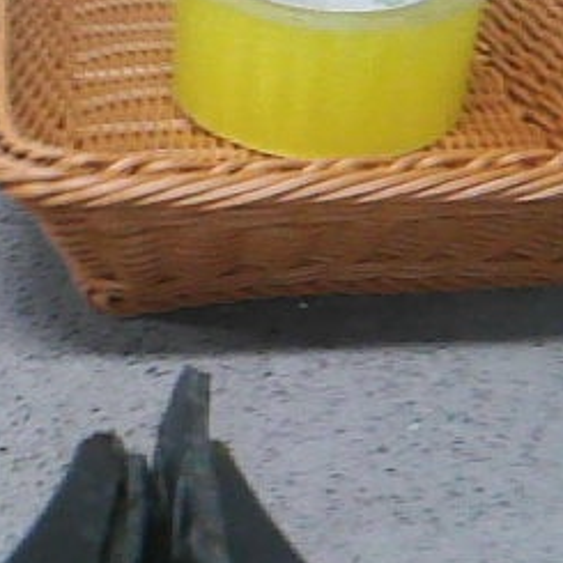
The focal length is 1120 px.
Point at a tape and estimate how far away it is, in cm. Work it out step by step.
Location: (327, 37)
Opposite edges: (175, 34), (476, 34)
Span in the image = 476 - 175 = 301 px
Real span: about 10.3 cm
Distance from the camera = focal length * real span / span in the image = 1120 * 10.3 / 301 = 38.3 cm
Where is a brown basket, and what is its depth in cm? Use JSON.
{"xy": [391, 212], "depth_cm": 29.7}
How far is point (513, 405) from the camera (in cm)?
31.4
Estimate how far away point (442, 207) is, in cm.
29.5
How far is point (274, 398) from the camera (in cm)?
31.5
